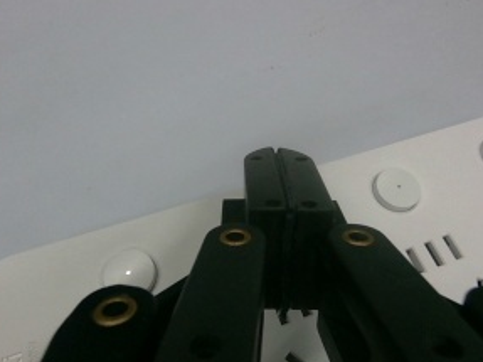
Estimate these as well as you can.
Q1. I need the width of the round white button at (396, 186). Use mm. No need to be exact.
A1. 15

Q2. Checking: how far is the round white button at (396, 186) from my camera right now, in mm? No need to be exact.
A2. 117

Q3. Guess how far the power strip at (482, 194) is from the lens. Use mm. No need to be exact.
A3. 118

